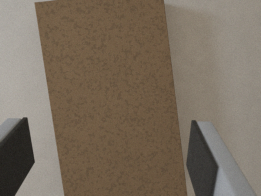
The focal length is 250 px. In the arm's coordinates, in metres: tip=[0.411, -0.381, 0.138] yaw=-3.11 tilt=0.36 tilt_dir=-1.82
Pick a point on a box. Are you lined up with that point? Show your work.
Box: at (112, 97)
Spot straight below the gripper: (108, 106)
Gap right in the image ≈ 0.003 m
Gap up in the image ≈ 0.011 m
Image right, in the arm's axes = (cos(yaw), sin(yaw)) = (cos(-3.11), sin(-3.11)) = (-1.000, -0.032)
Image up, in the arm's axes = (-sin(yaw), cos(yaw)) = (0.032, -1.000)
Move = gap right × image right + gap up × image up = 0.003 × (-1.000, -0.032) + 0.011 × (0.032, -1.000) = (-0.003, -0.011) m
New position = tip + move = (0.411, -0.381) + (-0.003, -0.011) = (0.408, -0.392) m
Length of the move = √((-0.003)² + (-0.011)²) = 0.011 m
Lined up (within 0.02 m)? 0.011 < 0.02, so yes
